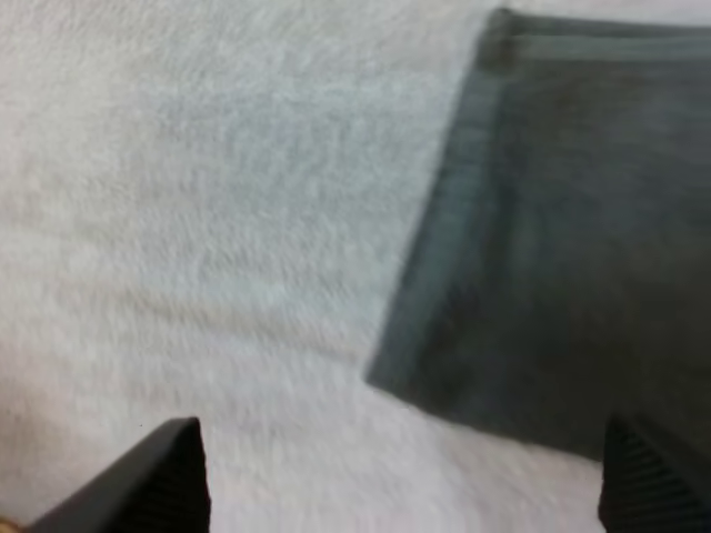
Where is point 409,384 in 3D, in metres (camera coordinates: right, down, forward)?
(0.020, 0.048, 0.298)

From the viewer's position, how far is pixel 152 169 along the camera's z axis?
0.386 meters

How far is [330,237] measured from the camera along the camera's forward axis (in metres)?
0.322

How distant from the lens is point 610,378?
0.842ft

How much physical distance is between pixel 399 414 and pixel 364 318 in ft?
0.152

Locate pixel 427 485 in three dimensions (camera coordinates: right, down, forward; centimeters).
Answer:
(2.7, 9.1, 29.4)

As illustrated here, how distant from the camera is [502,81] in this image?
0.279 m

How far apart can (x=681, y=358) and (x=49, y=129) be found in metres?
0.385

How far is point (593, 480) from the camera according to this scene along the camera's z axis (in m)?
0.260

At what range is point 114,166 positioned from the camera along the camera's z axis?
1.317 ft

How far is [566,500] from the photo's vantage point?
265 millimetres

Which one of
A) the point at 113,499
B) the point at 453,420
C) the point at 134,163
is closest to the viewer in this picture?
the point at 113,499

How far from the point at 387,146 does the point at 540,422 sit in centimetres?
13.7

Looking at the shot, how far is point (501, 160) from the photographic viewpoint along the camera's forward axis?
0.906 ft

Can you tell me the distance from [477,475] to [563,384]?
54 millimetres

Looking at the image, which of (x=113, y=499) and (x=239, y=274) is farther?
(x=239, y=274)

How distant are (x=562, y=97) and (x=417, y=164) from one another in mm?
67

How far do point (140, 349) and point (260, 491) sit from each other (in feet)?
0.361

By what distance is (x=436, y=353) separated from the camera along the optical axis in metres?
0.291

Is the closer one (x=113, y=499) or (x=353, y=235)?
(x=113, y=499)

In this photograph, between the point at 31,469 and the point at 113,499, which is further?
the point at 31,469

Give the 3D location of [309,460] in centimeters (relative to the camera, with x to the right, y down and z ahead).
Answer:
(-2.6, 8.8, 32.6)

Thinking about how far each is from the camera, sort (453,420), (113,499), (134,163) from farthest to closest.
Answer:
(134,163), (453,420), (113,499)
